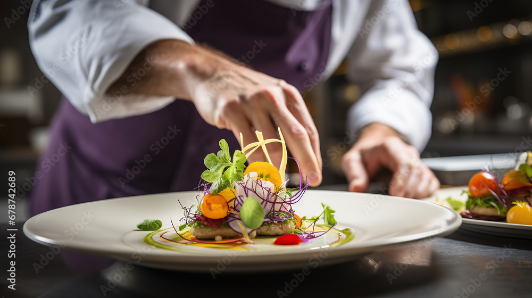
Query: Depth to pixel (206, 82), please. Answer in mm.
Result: 518 mm
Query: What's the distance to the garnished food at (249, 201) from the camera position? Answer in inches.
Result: 16.8 in
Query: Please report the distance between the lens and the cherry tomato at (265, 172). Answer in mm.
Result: 476 mm
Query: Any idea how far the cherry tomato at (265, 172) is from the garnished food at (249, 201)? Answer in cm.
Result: 5.3 cm
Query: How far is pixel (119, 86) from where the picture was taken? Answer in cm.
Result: 59.8 cm
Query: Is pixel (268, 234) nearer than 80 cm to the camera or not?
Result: yes
